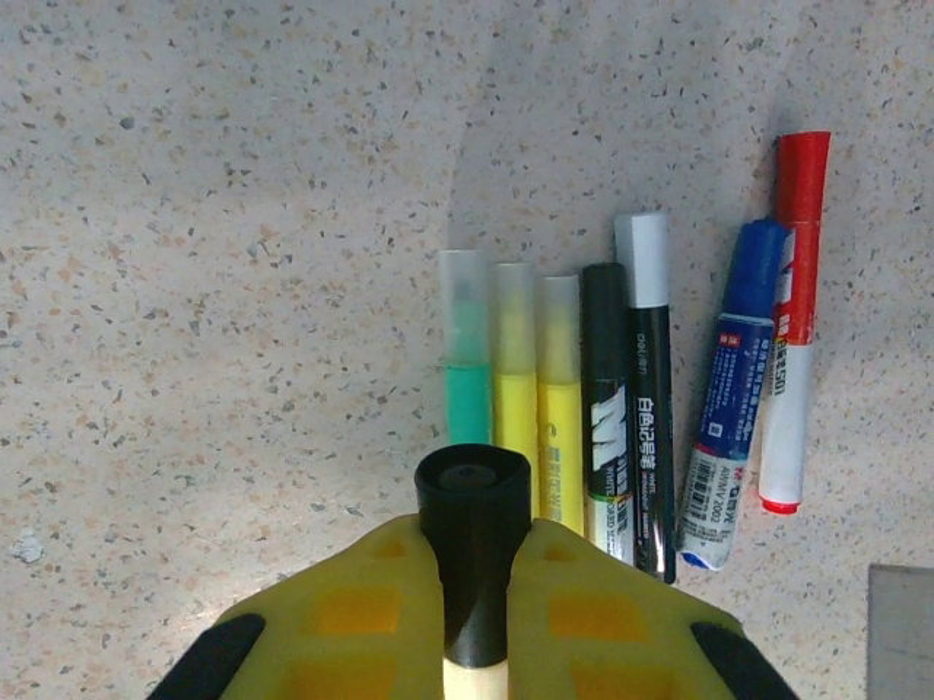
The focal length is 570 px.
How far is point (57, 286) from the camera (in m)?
0.153
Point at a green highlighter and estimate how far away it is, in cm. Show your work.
Pixel: (464, 299)
Opposite edges: (445, 348), (490, 346)
Size in pixels = sqrt((490 - 445)^2 + (348 - 346)^2) = 45 px
Physical size ≈ 1.4 cm
Distance from the camera = focal length * physical size / size in pixels = 570 * 1.4 / 45 = 17.7 cm
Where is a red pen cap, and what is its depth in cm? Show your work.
Pixel: (803, 152)
Opposite edges: (802, 221), (804, 133)
Size in pixels = sqrt((804 - 802)^2 + (221 - 133)^2) = 88 px
Physical size ≈ 3.0 cm
Distance from the camera = focal length * physical size / size in pixels = 570 * 3.0 / 88 = 19.4 cm
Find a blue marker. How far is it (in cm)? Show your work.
Pixel: (745, 328)
Opposite edges: (698, 565), (767, 218)
Size in pixels = sqrt((767 - 698)^2 + (565 - 218)^2) = 354 px
Physical size ≈ 12.8 cm
Distance from the camera = focal length * physical size / size in pixels = 570 * 12.8 / 354 = 20.6 cm
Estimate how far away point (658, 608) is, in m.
0.064
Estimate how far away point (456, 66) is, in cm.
17.1
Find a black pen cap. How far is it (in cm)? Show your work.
Pixel: (475, 487)
Opposite edges: (472, 445), (472, 667)
Size in pixels = 667 - 445 = 222 px
Physical size ≈ 3.2 cm
Distance from the camera = focal length * physical size / size in pixels = 570 * 3.2 / 222 = 8.2 cm
